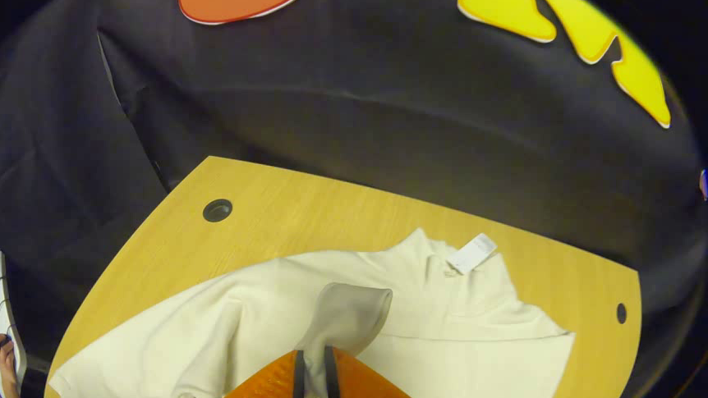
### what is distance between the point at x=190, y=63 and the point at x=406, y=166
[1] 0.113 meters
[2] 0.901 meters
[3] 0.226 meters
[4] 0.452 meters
4

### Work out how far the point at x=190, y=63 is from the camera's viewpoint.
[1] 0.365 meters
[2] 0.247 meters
1

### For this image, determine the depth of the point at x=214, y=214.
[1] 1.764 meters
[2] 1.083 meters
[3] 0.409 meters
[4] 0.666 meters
3

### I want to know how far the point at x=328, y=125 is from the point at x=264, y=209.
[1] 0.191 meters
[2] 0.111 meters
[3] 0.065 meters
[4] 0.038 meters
1

